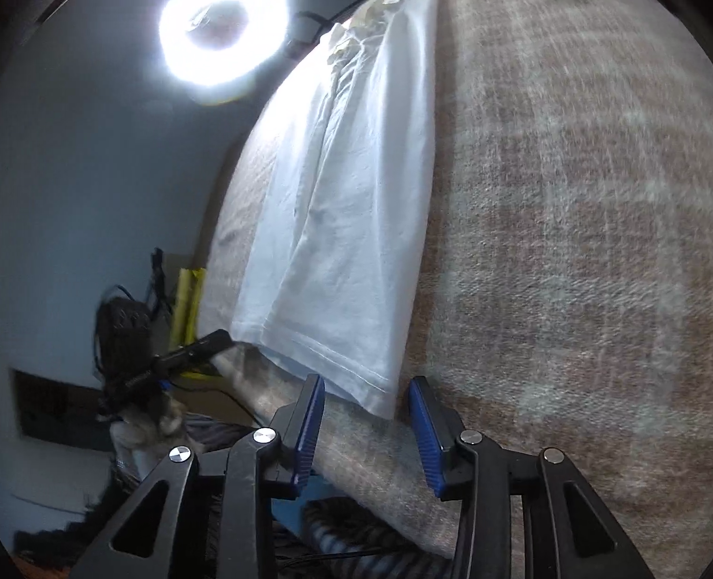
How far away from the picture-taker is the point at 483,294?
106 mm

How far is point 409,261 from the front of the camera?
0.127 meters

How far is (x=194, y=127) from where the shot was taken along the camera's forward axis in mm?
1896

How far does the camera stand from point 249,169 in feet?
1.396

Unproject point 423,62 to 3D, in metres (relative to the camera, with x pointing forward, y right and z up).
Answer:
(0.145, 0.043, 0.154)

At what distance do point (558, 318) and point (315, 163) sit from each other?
0.699 feet

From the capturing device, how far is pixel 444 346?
114 mm

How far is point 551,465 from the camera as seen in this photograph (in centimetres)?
5.7

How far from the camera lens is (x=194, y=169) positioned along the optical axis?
2.022 m

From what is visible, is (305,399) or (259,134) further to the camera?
(259,134)

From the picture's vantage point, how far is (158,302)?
1737mm

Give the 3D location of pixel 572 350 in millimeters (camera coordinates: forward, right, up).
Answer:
(77, 74, -20)

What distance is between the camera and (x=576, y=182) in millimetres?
81

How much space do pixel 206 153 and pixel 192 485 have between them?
267.1cm

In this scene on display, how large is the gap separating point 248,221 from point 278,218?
0.355ft

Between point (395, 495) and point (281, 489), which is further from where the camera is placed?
point (395, 495)

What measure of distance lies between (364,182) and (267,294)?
127 millimetres

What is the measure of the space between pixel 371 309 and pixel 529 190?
0.294 feet

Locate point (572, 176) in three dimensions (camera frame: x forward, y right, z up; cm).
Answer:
(8.2, 8.4, 4.6)

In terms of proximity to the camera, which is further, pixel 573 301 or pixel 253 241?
pixel 253 241

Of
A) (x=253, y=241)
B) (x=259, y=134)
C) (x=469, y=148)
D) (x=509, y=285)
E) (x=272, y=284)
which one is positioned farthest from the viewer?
(x=259, y=134)

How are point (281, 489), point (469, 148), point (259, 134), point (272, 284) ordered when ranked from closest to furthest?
point (281, 489) → point (469, 148) → point (272, 284) → point (259, 134)

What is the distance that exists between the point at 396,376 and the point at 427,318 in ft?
0.094
